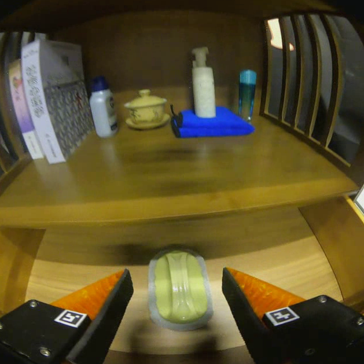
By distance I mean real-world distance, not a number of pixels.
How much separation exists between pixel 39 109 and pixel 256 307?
33.0cm

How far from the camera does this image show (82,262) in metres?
0.241

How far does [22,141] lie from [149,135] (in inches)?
9.43

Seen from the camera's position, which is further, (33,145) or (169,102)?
(169,102)

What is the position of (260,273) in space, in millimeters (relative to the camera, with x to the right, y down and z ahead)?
(111, 143, 217)

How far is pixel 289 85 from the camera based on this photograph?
0.974 ft

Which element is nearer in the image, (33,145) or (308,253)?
(308,253)

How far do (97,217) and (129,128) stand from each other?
0.257 metres

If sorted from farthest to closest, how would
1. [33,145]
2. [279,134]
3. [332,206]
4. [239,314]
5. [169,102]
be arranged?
[169,102] > [279,134] > [33,145] > [332,206] > [239,314]

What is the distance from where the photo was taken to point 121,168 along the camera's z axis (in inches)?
9.20

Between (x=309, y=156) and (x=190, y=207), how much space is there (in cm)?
23.0

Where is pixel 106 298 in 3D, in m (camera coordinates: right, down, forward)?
(-0.044, 0.079, 0.086)

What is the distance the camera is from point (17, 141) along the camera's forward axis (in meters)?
0.228

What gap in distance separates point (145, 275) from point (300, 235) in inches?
10.05

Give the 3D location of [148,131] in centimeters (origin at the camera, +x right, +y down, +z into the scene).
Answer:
(-6.1, -10.8, 33.8)

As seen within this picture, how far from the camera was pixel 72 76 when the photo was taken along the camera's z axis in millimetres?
249

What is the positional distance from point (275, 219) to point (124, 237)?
0.844ft

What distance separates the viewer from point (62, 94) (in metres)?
0.227

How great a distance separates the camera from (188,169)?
226 mm

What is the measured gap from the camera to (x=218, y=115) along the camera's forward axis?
0.359 meters

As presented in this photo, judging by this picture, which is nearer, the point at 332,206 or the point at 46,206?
the point at 46,206

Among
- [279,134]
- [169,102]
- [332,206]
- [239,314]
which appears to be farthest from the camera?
[169,102]

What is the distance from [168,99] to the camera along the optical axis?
15.82 inches
